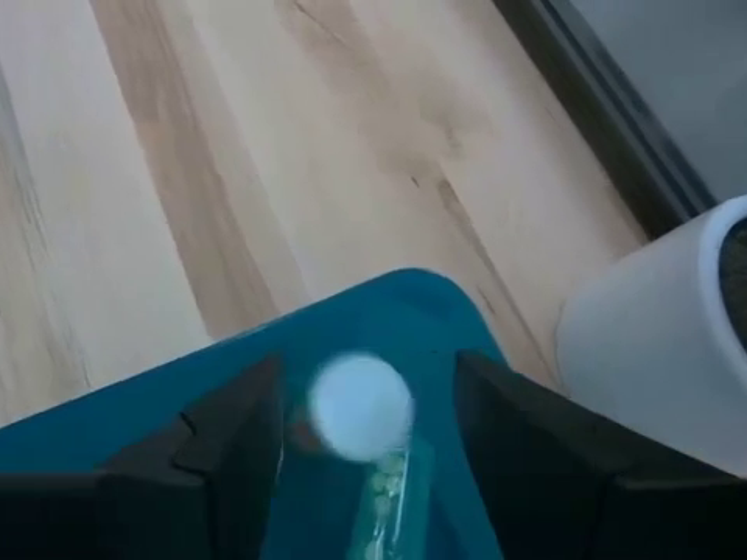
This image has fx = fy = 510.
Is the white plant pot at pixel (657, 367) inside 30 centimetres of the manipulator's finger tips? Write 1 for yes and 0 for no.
1
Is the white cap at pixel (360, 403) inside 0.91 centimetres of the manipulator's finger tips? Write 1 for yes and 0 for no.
0
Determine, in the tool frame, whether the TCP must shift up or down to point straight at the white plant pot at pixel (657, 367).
down
